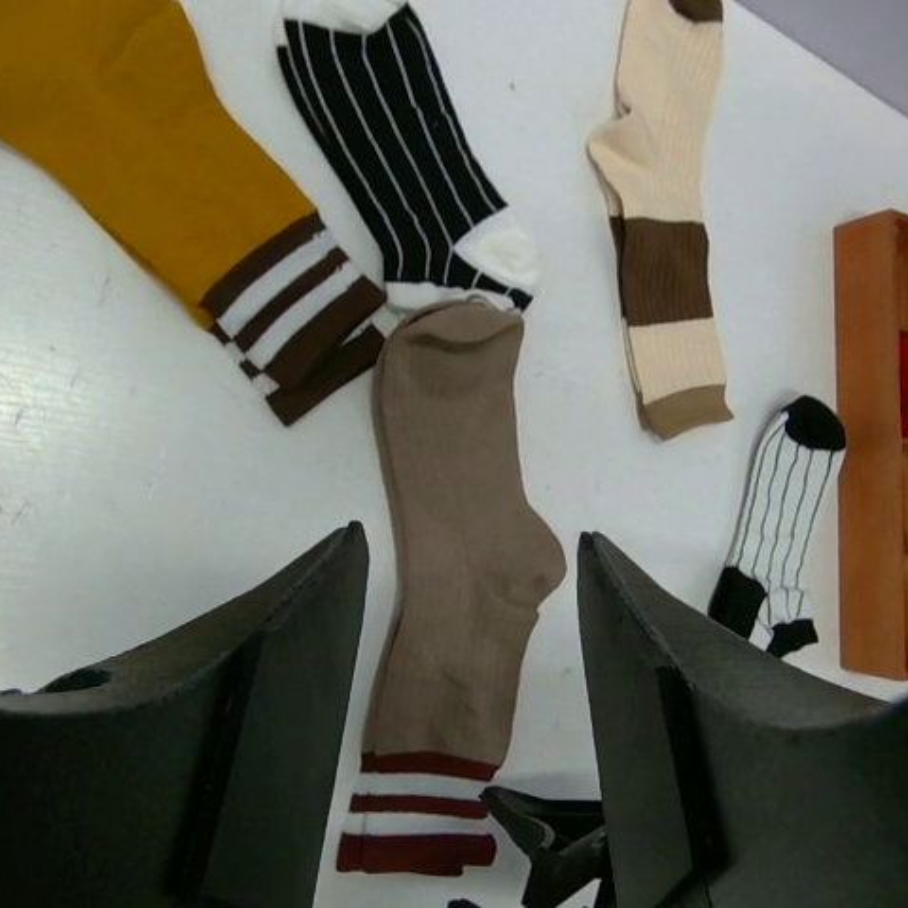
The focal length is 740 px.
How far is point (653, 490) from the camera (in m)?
0.474
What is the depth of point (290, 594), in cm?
10.4
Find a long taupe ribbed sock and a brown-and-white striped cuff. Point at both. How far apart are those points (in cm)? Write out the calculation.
Long taupe ribbed sock: at (477, 557), depth: about 40.4 cm
Brown-and-white striped cuff: at (419, 818), depth: about 38.4 cm
Gap across the image: about 13.7 cm
Depth gap = 40.4 - 38.4 = 2.0 cm
Total distance = sqrt(gap across the image^2 + depth gap^2) = sqrt(13.7^2 + 2.0^2) = 13.8 cm
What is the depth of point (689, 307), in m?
0.490
